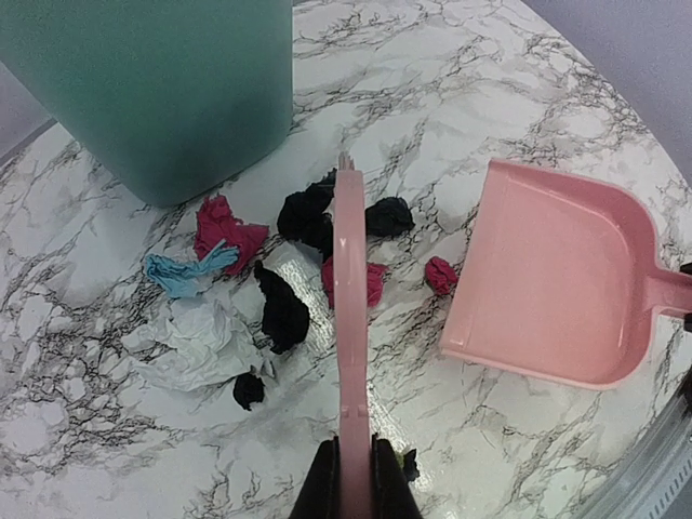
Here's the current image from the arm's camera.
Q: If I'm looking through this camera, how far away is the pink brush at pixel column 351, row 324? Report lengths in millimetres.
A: Close to 106 mm.
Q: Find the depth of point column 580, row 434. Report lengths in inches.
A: It's 11.1 in away.
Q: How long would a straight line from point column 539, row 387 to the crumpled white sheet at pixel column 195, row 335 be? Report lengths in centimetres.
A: They're about 30.5 cm apart.
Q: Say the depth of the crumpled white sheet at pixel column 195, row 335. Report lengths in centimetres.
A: The depth is 27.4 cm.
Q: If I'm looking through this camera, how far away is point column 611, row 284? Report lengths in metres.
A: Depth: 0.197 m.
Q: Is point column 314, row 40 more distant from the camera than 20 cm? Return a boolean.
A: true
